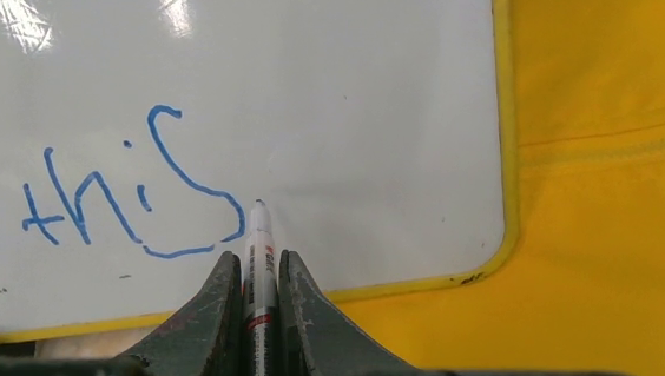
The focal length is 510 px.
camera to pixel (455, 202) distance pls
Answer in cm.
Approximately 21.4 cm
Compare pixel (218, 364) with pixel (450, 128): which one is closer to the camera?
Pixel (218, 364)
distance from pixel (330, 219) to pixel (218, 364)? Answer in cm.
Approximately 14.9 cm
What's the depth to pixel (330, 219)? Answer in cm.
Approximately 21.6 cm
